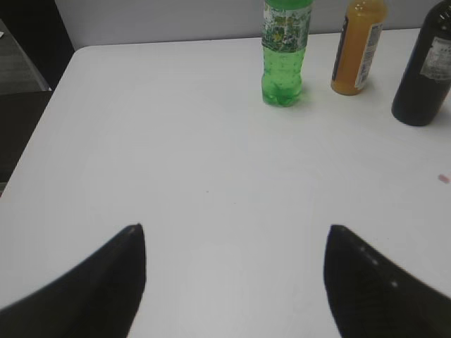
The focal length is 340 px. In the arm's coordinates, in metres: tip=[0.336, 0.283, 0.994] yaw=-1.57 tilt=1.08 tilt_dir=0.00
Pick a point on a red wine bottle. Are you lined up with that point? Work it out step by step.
Red wine bottle: pixel (425, 86)
Where the gripper would land if it went straight down: below the picture
Error right in the picture ~ 0.242 m
Error up in the picture ~ 0.301 m
Picture right, in the arm's axes = (cos(yaw), sin(yaw)) = (cos(-1.57), sin(-1.57)) = (0.001, -1.000)
Picture up, in the arm's axes = (-sin(yaw), cos(yaw)) = (1.000, 0.001)
Move = error right * picture right + error up * picture up = 0.242 * (0.001, -1.000) + 0.301 * (1.000, 0.001) = (0.301, -0.242) m
Target = tip + move = (0.336, 0.283) + (0.301, -0.242) = (0.637, 0.041) m
Length of the move = sqrt(0.301**2 + (-0.242)**2) = 0.386 m
Lined up (within 0.02 m)? 0.386 >= 0.02, so no
